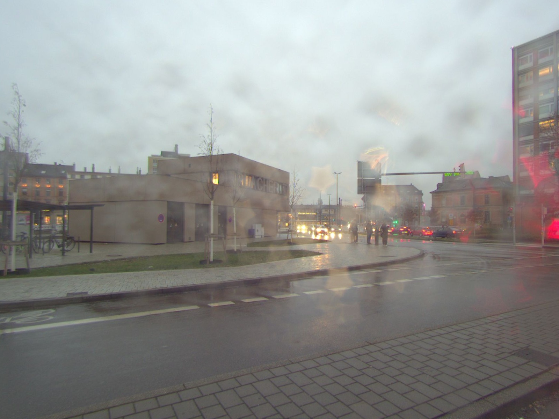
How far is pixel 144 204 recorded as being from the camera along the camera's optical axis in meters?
23.3

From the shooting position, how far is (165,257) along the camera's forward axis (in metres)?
16.4

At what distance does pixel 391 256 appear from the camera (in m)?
13.6

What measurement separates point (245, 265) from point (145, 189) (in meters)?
14.9

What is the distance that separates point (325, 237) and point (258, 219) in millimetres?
9117

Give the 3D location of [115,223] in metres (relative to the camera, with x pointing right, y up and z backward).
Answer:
(-11.59, -0.96, -24.52)

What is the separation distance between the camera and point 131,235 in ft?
75.5

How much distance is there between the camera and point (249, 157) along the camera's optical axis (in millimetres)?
34327

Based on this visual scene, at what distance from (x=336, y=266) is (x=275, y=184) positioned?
29153 millimetres

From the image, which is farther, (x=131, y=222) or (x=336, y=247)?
(x=131, y=222)

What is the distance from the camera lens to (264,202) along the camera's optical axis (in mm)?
37236

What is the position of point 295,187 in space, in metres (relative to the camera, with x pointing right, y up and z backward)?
(1.25, 1.61, -26.32)

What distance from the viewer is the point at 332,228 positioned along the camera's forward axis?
63918mm

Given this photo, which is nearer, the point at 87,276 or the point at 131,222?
the point at 87,276

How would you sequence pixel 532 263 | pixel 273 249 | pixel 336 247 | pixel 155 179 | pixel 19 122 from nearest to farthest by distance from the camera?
pixel 19 122 → pixel 273 249 → pixel 336 247 → pixel 155 179 → pixel 532 263

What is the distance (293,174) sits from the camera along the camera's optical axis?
1037 inches

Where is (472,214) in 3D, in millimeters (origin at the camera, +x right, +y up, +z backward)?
(29457, -809, -51964)

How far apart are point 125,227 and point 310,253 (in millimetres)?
14672

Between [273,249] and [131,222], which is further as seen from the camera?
[131,222]

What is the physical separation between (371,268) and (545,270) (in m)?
21.9

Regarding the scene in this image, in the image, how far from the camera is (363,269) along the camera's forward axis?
10431 mm

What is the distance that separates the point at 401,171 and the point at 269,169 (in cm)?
1595

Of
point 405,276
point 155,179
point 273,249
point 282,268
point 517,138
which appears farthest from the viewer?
point 517,138
